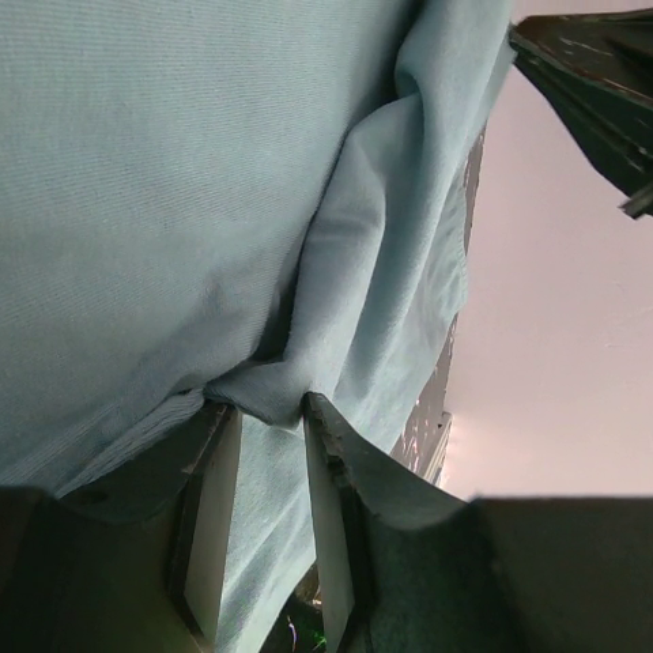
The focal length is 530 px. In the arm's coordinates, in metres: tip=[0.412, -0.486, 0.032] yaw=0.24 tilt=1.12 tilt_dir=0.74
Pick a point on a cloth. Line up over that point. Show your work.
Cloth: pixel (123, 211)
Spot straight below the gripper: (267, 400)
Error right in the picture: about -0.035 m
Error up in the picture: about 0.057 m
Picture right, in the arm's axes = (cos(yaw), sin(yaw)) = (cos(0.24), sin(0.24)) = (0.971, 0.238)
Picture up, in the arm's axes = (-sin(yaw), cos(yaw)) = (-0.238, 0.971)
Move = error right * picture right + error up * picture up = -0.035 * (0.971, 0.238) + 0.057 * (-0.238, 0.971) = (-0.048, 0.047) m
Target = tip + move = (0.412, -0.486) + (-0.048, 0.047) = (0.364, -0.439) m
Distance to move = sqrt((-0.048)^2 + 0.047^2) = 0.067 m
Lined up before moving (within 0.02 m)? 0.067 >= 0.02, so no
